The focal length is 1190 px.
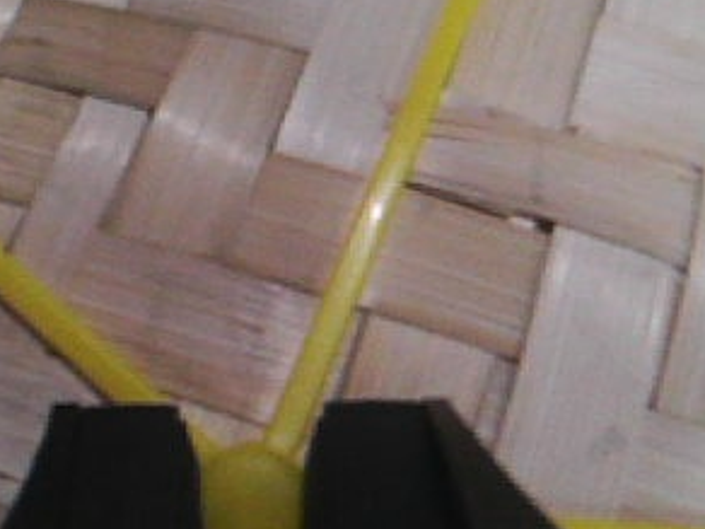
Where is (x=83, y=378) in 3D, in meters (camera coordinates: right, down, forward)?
(-0.033, 0.014, 0.143)

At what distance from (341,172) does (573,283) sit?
31 millimetres

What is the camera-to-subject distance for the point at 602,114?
156mm

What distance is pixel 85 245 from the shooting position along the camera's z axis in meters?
0.147

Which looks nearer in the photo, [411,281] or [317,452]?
[317,452]

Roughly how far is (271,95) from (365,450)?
0.059 m

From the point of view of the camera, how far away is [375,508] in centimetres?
10.1

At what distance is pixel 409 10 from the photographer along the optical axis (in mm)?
157

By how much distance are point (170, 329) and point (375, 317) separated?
0.025m

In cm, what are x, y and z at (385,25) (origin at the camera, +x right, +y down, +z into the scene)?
(0.4, -3.2, 15.6)

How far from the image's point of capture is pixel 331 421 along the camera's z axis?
0.369 feet

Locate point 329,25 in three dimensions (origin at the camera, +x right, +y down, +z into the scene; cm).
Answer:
(-0.3, -3.2, 15.6)

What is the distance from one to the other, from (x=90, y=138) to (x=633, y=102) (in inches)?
2.78

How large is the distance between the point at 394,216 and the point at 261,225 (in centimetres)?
1.7

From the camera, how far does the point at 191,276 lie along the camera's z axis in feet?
0.479

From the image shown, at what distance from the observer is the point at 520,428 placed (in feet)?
0.475

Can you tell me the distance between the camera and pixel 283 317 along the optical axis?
14.4 cm

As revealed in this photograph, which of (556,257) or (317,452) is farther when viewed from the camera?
(556,257)

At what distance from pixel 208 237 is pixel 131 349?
0.055ft

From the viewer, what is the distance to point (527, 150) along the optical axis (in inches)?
6.01
